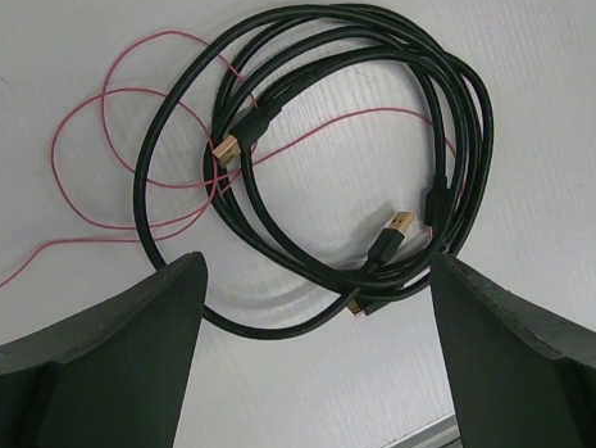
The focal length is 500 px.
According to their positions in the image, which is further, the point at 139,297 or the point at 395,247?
the point at 395,247

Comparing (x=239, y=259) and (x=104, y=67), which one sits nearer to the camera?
(x=104, y=67)

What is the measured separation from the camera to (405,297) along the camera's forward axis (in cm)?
26.8

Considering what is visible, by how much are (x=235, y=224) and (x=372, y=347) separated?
0.360 feet

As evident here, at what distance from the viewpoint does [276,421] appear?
0.287 meters

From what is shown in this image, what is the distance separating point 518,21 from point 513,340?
0.240 m

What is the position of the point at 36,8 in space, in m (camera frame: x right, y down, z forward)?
(-0.115, -0.094, 0.221)

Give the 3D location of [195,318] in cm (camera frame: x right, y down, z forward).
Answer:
(-2.9, 2.7, 14.4)

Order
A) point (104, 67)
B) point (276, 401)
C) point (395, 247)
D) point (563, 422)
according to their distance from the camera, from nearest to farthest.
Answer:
1. point (563, 422)
2. point (104, 67)
3. point (395, 247)
4. point (276, 401)

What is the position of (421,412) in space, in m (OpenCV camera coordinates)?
(0.075, 0.115, 0.306)

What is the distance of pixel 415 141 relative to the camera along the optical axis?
269 millimetres

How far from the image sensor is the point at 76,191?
24.0 centimetres

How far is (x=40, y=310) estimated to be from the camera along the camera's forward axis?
0.247 m

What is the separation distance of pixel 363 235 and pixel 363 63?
91 millimetres

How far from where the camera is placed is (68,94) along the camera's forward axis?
0.230 meters

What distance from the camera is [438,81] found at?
253mm

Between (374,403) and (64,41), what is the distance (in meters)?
0.250

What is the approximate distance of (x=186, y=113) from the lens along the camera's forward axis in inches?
9.54

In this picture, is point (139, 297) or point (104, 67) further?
point (104, 67)

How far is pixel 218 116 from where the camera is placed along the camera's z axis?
240mm

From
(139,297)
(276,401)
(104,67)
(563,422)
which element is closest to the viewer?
(563,422)

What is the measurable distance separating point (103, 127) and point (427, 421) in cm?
24.9

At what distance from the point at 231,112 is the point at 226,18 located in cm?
4.6
